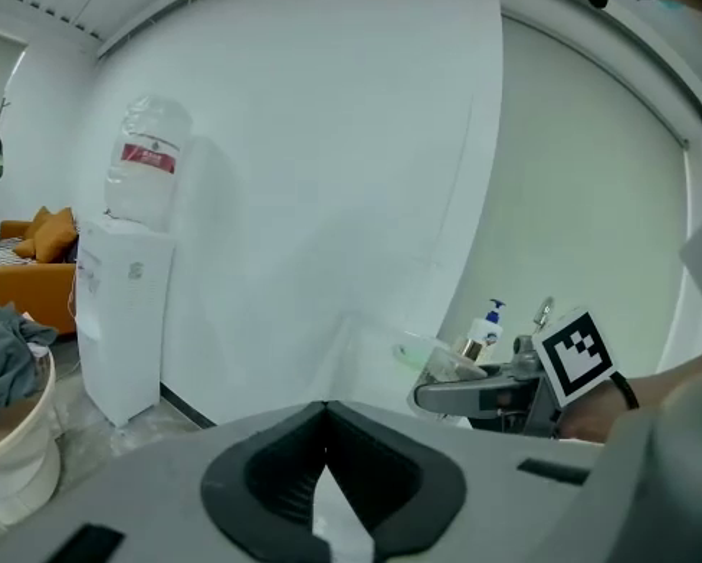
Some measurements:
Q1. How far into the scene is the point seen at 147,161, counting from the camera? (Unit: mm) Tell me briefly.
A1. Roughly 502 mm.

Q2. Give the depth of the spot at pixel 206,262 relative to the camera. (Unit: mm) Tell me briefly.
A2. Depth: 702 mm.

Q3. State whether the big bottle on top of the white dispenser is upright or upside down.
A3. Upside down

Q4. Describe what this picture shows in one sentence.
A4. A wide-angle view past dark gripper fingers shows a white-walled room with a water dispenser, an orange sofa, a basket holding grey cloth, and a person's arm beside another device bearing a black-and-white square marker.

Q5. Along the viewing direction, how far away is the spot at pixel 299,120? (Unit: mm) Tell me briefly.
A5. I'd estimate 639 mm.

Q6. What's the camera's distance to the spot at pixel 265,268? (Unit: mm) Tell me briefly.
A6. 667 mm or so.

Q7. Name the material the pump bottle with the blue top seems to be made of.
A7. Plastic

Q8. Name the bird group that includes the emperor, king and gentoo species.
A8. Penguins

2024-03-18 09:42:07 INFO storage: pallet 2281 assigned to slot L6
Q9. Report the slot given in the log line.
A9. The pallet was assigned to slot L6.

